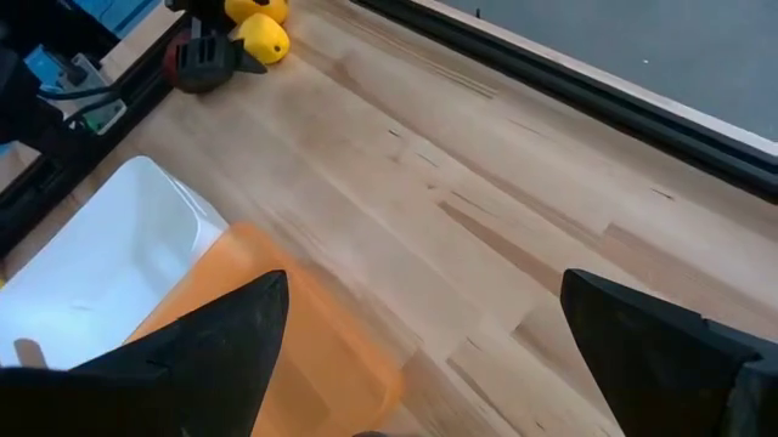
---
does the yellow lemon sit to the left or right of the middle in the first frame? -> Left.
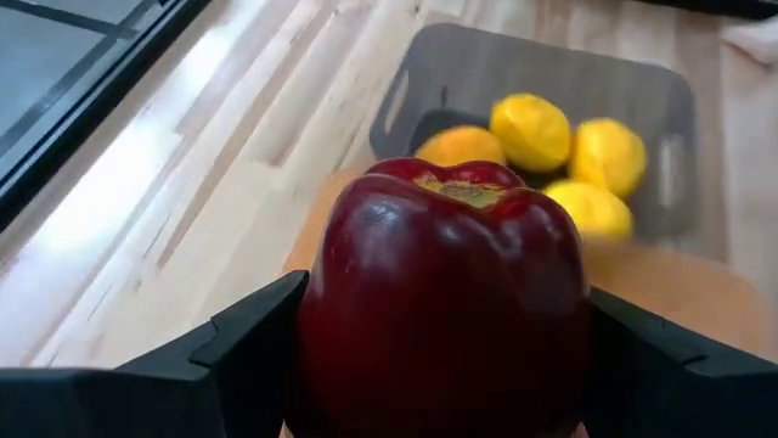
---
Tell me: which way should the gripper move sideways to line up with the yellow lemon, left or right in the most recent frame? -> Right.
